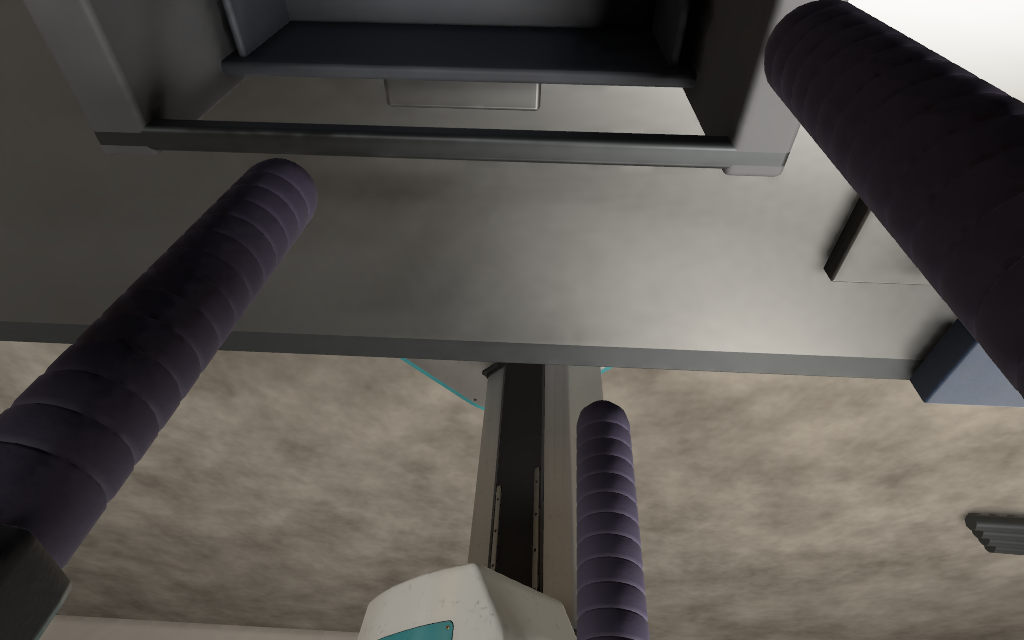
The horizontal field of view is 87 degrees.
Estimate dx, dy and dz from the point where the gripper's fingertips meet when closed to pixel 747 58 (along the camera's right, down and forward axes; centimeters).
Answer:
(5.1, -4.8, 0.2)

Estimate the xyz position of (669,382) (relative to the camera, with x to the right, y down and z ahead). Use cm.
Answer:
(48.9, 19.4, 167.7)

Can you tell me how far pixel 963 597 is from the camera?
2669 mm

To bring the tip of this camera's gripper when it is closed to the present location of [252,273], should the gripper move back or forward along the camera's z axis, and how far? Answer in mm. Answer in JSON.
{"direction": "back", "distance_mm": 37}

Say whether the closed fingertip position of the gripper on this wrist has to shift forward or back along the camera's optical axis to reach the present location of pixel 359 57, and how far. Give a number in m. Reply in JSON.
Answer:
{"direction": "forward", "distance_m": 0.055}

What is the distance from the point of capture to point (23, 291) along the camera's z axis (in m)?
0.361

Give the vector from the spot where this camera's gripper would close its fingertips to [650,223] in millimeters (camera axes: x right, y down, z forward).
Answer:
(67, -34, 162)

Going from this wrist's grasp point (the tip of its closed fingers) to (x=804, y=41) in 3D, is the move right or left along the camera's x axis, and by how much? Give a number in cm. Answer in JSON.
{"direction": "right", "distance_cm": 3.6}

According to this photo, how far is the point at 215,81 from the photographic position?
18.7 cm

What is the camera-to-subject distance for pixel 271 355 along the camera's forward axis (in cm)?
168.2

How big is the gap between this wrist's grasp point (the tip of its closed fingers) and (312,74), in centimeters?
11.7

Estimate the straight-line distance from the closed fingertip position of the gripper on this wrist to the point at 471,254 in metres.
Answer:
0.187

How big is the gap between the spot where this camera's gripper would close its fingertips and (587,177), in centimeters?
15.7

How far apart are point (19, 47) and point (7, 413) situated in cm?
28.5

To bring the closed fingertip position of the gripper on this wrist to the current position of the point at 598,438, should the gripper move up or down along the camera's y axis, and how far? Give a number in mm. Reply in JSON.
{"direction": "down", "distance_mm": 55}

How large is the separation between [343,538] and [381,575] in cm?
43.5

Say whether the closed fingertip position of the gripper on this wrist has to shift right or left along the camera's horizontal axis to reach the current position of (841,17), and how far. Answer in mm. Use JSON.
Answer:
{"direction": "right", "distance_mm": 41}

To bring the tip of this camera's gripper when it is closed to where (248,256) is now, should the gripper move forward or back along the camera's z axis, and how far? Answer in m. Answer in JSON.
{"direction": "back", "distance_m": 0.037}

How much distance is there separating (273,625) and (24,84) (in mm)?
4068

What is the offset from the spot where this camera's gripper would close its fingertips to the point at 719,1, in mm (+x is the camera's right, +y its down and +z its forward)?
(53, -77, 26)
